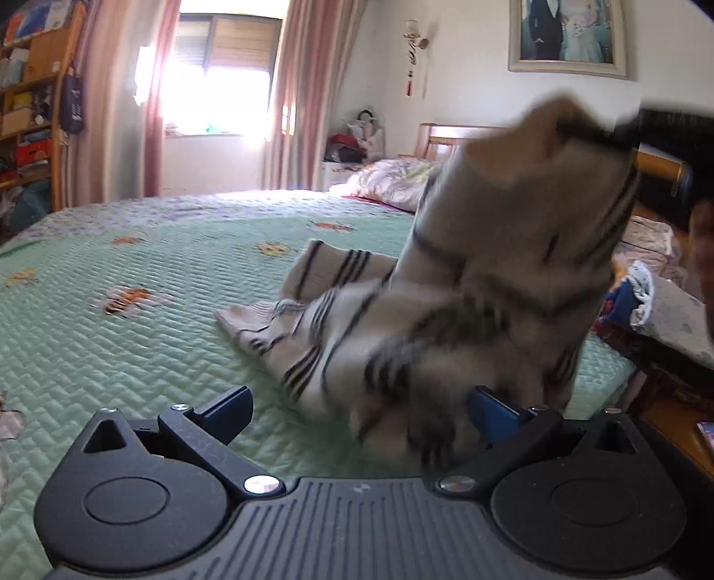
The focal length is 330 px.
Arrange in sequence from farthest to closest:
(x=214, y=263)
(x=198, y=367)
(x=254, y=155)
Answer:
1. (x=254, y=155)
2. (x=214, y=263)
3. (x=198, y=367)

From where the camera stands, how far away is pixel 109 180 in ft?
5.499

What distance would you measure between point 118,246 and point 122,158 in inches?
68.55

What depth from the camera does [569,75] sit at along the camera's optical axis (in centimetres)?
115.8

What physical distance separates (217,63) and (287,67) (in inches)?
35.18

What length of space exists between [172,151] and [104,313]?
2.281 meters

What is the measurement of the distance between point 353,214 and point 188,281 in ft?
2.859

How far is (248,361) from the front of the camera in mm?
320

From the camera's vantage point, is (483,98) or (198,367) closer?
(198,367)

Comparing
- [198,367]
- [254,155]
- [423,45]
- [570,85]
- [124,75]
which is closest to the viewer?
[198,367]

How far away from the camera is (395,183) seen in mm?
1506

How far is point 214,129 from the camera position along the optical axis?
96.65 inches

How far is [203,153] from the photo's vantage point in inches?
84.82

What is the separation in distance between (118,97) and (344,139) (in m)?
1.815

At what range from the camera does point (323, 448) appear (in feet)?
0.764

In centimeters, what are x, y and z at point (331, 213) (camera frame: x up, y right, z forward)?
(37.1, -11.4, 124.8)

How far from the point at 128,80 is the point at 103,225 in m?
1.638

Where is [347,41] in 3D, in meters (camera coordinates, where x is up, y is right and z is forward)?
(2.287, -0.120, 2.171)

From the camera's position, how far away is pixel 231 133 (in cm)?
222.2

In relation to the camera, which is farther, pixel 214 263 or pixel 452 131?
pixel 452 131

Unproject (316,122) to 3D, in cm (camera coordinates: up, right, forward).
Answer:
(148.1, -35.6, 234.6)

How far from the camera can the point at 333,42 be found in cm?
206.4
